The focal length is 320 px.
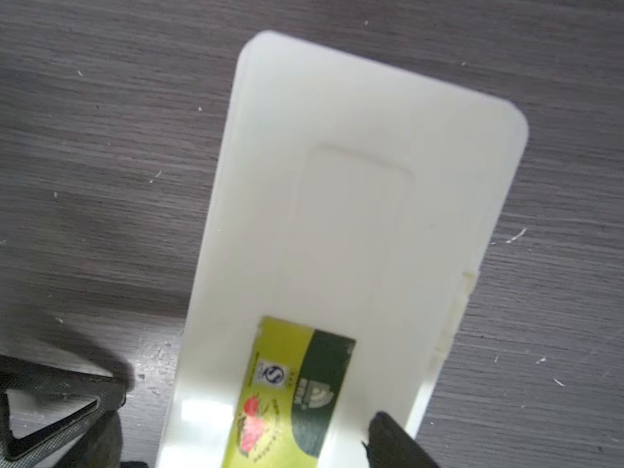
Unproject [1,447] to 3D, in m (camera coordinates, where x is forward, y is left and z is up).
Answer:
(0.126, 0.145, -0.094)

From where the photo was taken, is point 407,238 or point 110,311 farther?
point 110,311

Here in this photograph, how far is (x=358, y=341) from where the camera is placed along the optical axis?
10.3 centimetres

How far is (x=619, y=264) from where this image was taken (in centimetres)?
20.2

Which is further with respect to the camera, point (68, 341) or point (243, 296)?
point (68, 341)

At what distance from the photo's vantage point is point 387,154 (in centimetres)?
9.8

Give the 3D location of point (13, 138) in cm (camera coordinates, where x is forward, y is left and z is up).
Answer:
(15.6, 16.8, 5.0)

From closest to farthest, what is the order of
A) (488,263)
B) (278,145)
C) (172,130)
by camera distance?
1. (278,145)
2. (172,130)
3. (488,263)

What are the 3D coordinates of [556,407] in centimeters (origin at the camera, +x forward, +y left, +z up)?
(21.1, -14.1, -9.6)

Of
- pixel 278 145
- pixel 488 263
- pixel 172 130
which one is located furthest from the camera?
pixel 488 263

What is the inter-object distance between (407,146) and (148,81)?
0.141 metres

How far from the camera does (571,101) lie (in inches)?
7.37

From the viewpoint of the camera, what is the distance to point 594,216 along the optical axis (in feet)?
0.646

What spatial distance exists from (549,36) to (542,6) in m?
0.014

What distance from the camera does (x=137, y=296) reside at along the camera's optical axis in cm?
17.6

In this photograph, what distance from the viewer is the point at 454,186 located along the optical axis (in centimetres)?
10.2

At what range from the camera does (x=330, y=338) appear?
10.2 cm

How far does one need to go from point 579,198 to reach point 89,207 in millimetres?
268

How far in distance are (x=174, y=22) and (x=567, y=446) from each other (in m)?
0.319

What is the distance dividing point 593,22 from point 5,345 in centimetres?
36.4

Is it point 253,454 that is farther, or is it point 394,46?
point 394,46

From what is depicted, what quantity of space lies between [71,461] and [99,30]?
7.24 inches

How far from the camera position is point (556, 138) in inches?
7.44
